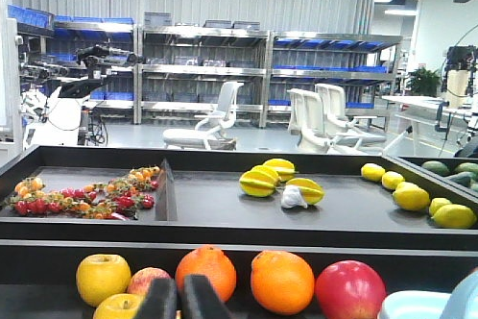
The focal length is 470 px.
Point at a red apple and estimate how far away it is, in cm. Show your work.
Location: (350, 290)
Endpoints: (320, 308), (381, 280)
Apparent size = sqrt((381 - 320)**2 + (308 - 280)**2) = 67 px
Real size ~ 8.9 cm
Distance from the camera = focal length * real size / apparent size = 470 * 8.9 / 67 = 62.4 cm
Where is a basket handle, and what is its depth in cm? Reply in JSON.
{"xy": [466, 291], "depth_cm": 31.0}
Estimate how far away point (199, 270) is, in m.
0.69
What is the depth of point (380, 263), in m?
0.78
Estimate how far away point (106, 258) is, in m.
0.71
